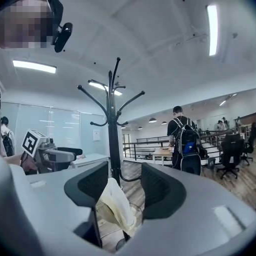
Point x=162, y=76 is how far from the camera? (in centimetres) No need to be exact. About 263 centimetres from the camera.
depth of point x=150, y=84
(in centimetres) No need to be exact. Maybe 299 centimetres.
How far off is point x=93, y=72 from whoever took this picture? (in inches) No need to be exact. That's 84 inches.
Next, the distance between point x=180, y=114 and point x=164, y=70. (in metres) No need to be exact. ~2.33 metres
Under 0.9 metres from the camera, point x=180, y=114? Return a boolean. false
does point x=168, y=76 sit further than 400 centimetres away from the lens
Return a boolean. false
